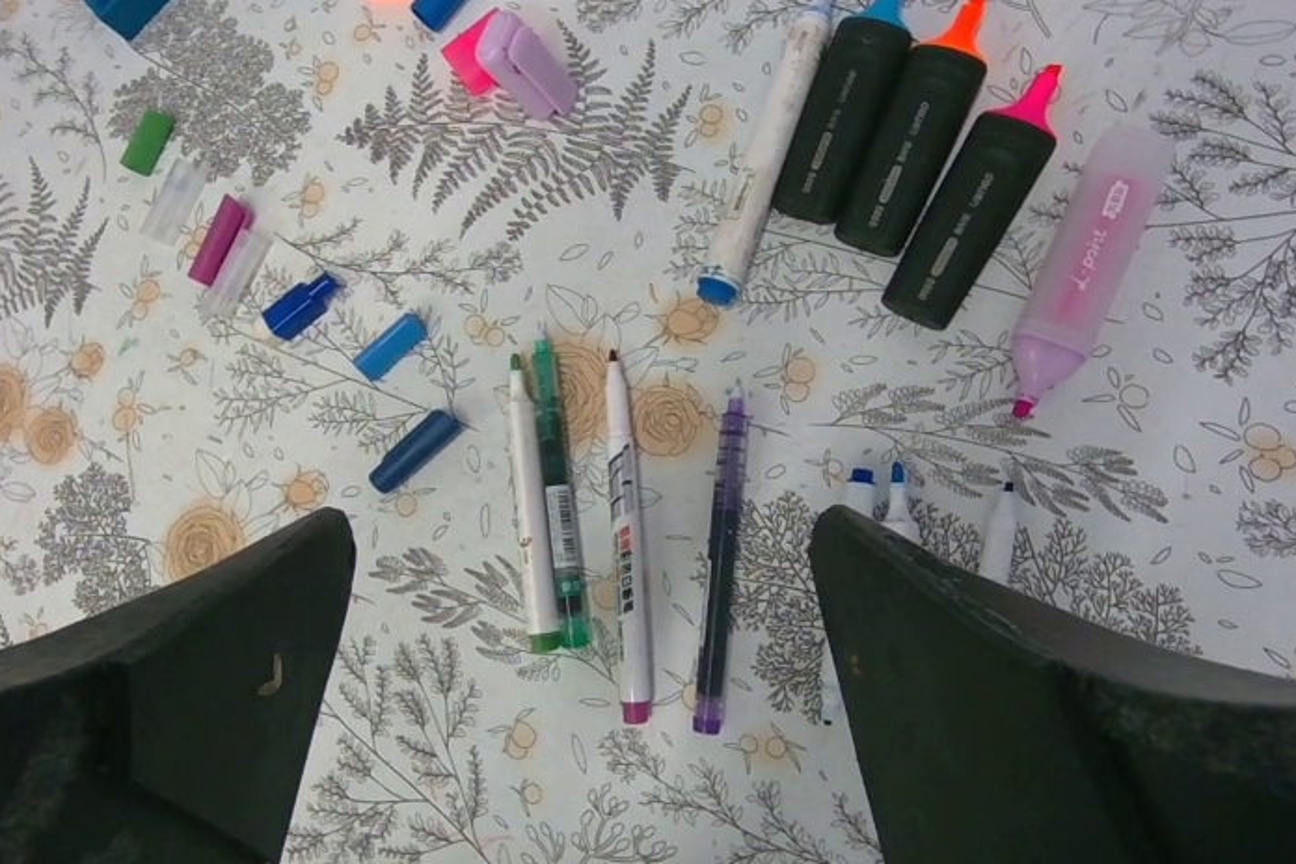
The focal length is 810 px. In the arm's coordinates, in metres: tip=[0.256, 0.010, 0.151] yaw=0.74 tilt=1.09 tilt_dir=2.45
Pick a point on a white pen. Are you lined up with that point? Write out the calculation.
White pen: pixel (619, 408)
Where the gripper would land if it went straight down: (694, 555)
Gap right in the image ~ -0.026 m
Gap up in the image ~ 0.053 m
Image right, in the arm's axes = (cos(yaw), sin(yaw)) = (cos(0.74), sin(0.74)) = (0.738, 0.674)
Image up, in the arm's axes = (-sin(yaw), cos(yaw)) = (-0.674, 0.738)
Move = gap right * image right + gap up * image up = -0.026 * (0.738, 0.674) + 0.053 * (-0.674, 0.738) = (-0.055, 0.022) m
Target = tip + move = (0.256, 0.010) + (-0.055, 0.022) = (0.201, 0.032) m
Distance to move = sqrt((-0.055)**2 + 0.022**2) = 0.059 m
Lined up (within 0.02 m)? 0.059 >= 0.02, so no
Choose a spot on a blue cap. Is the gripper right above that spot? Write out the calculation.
Blue cap: pixel (436, 427)
Where the gripper would land if it went straight down: (694, 555)
Gap right in the image ~ -0.098 m
Gap up in the image ~ 0.050 m
Image right, in the arm's axes = (cos(yaw), sin(yaw)) = (cos(0.74), sin(0.74)) = (0.738, 0.674)
Image up, in the arm's axes = (-sin(yaw), cos(yaw)) = (-0.674, 0.738)
Move = gap right * image right + gap up * image up = -0.098 * (0.738, 0.674) + 0.050 * (-0.674, 0.738) = (-0.106, -0.029) m
Target = tip + move = (0.256, 0.010) + (-0.106, -0.029) = (0.150, -0.019) m
Distance to move = sqrt((-0.106)**2 + (-0.029)**2) = 0.110 m
Lined up (within 0.02 m)? 0.110 >= 0.02, so no
